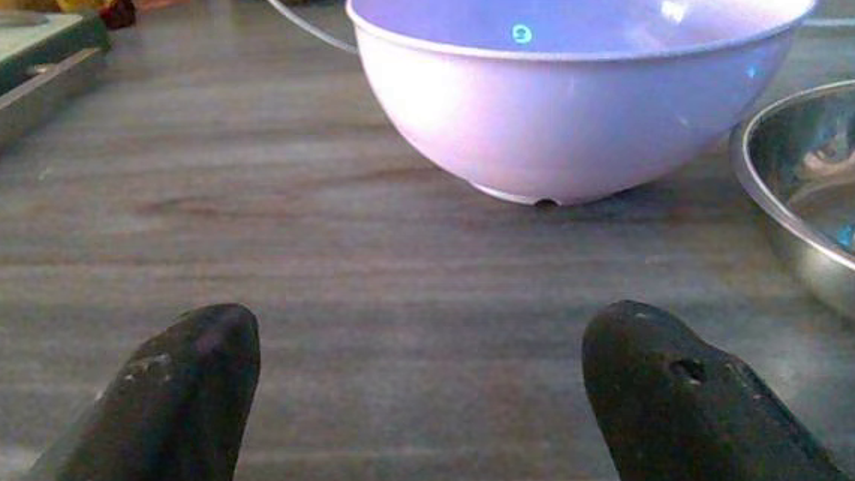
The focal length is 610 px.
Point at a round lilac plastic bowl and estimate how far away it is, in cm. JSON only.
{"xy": [577, 69], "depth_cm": 14.3}
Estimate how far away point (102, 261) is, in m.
0.20
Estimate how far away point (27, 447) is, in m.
0.14
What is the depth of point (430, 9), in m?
0.25
